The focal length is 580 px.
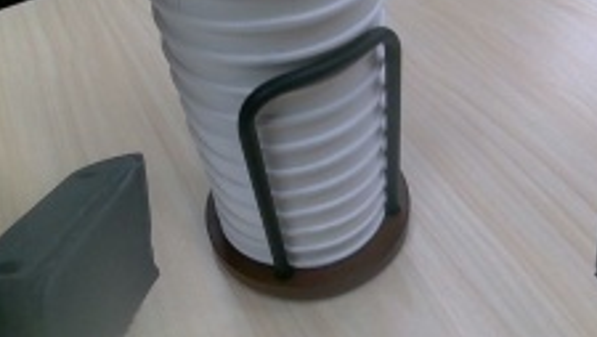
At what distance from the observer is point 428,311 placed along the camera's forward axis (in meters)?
0.270

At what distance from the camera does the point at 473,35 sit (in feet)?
1.309

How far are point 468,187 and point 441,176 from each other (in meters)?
0.016

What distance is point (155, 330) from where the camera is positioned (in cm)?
28.2

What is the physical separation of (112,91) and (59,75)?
0.167 ft

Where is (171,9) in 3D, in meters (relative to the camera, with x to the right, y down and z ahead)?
(-0.041, -0.052, 0.188)

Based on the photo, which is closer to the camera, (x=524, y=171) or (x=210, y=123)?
(x=210, y=123)

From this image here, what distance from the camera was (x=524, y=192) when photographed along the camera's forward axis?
1.006ft

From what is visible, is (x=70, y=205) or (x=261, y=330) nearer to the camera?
(x=70, y=205)

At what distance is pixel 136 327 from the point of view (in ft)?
0.932

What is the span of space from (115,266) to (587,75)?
0.354 metres

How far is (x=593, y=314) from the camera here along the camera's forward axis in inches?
10.15

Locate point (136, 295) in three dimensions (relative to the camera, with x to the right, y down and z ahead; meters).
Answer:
(-0.025, 0.020, 0.091)

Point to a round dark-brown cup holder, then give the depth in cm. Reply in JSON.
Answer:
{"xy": [309, 258], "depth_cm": 27.0}

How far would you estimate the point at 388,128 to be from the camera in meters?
0.250

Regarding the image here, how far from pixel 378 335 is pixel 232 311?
71mm

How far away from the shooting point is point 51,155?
1.223 ft

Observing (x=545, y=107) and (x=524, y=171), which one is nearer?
(x=524, y=171)
